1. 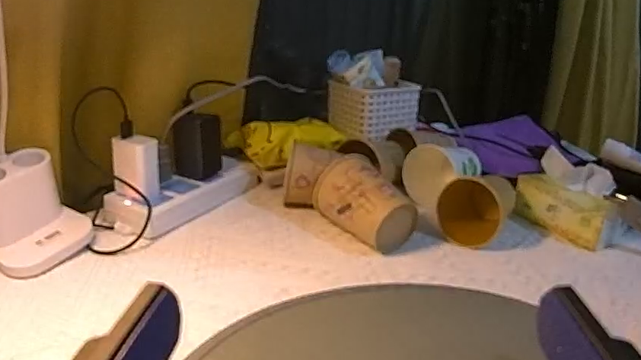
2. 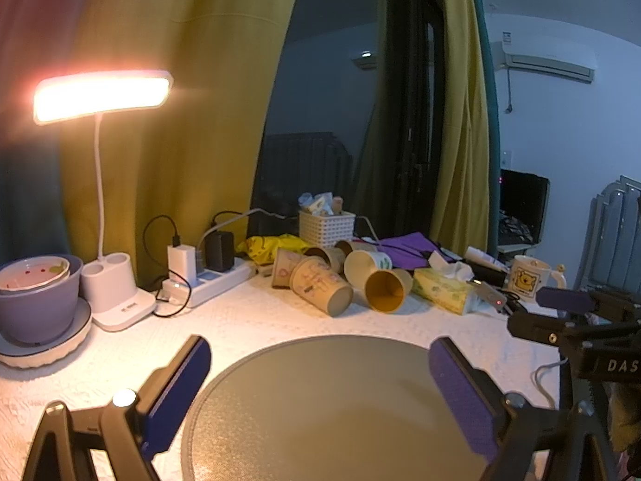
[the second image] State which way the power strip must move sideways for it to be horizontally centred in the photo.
right

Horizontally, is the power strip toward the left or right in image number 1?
left

